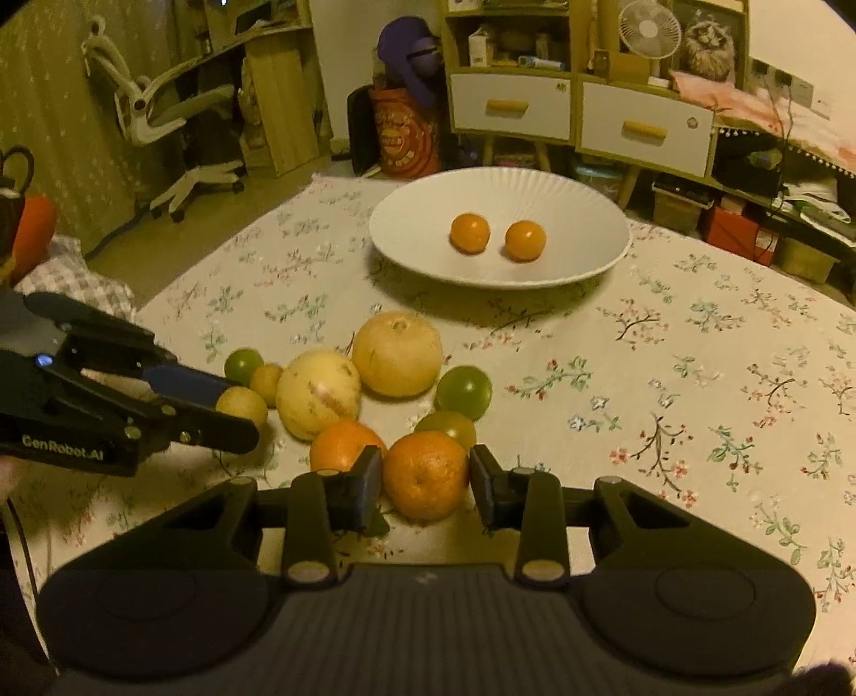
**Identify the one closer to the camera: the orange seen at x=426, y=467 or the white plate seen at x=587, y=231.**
the orange

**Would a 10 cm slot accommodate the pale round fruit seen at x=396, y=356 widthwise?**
yes

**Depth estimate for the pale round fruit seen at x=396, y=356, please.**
about 21.0 cm

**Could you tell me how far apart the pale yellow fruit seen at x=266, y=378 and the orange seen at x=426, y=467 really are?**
about 13.1 cm

